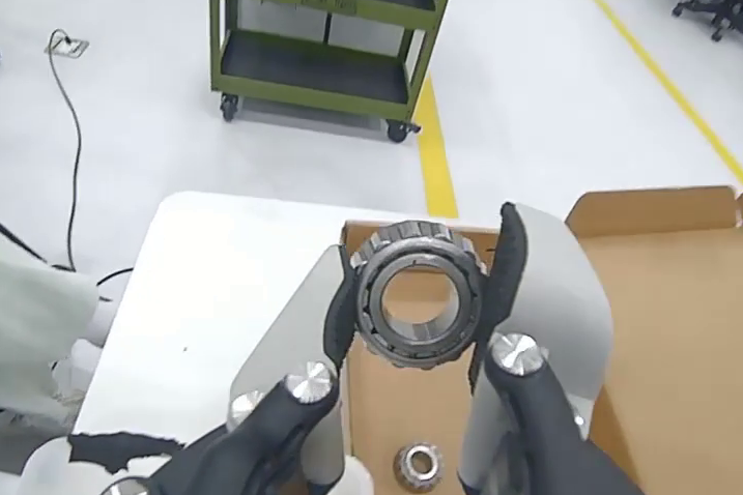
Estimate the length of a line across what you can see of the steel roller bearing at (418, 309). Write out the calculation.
Actual size ≈ 3.7 cm
Endpoints: (418, 221), (418, 367)
Size in pixels = 367 − 221 = 146 px
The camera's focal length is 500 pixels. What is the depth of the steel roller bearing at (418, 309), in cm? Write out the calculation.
Distance from the camera = focal length × actual size ÷ size in pixels = 500 × 3.7 ÷ 146 = 12.7 cm
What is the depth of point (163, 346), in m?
0.432
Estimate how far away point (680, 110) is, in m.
2.391
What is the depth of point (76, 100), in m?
1.458
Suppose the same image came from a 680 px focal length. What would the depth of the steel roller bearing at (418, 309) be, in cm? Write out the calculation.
Distance from the camera = focal length × actual size ÷ size in pixels = 680 × 3.7 ÷ 146 = 17.2 cm
